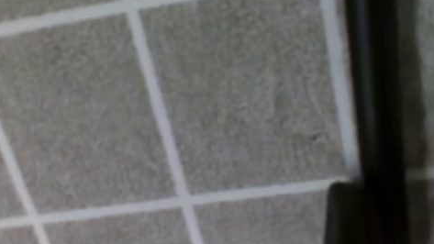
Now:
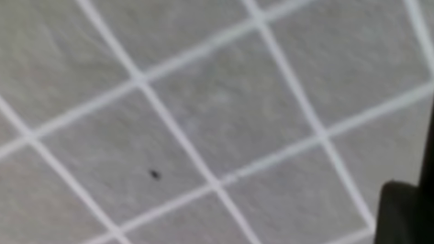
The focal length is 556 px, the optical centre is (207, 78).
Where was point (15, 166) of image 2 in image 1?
[147, 228]
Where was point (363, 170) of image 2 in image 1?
out of view
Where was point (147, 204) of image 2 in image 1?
out of view
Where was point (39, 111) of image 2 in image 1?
[212, 173]
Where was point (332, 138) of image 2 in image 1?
out of view
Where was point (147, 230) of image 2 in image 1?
out of view
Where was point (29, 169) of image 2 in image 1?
[163, 238]
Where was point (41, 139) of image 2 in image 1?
[196, 208]
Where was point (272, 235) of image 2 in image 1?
out of view
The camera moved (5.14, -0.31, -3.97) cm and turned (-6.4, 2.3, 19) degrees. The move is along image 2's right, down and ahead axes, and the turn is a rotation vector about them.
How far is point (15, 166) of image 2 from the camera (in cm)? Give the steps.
Same point in image 1: (147, 228)
Lens distortion: small
Corrected for the turn = (147, 228) rotated by (6.4, -2.3, -19) degrees = (168, 179)
Parallax in x = 168 − 15 = 153 px
Pixels from centre = 168 − 207 = -39 px
Depth = (focal length × move right − pixels from centre × move ahead) / parallax = (556 × 5.14 − (-39) × (-3.97)) / 153 = (2857.84 − 154.83) / 153 = 2703.01 / 153 = 17.7 cm
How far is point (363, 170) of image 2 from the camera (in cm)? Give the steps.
Same point in image 1: out of view, so can't triangulate
Depth ≈ 18.9 cm
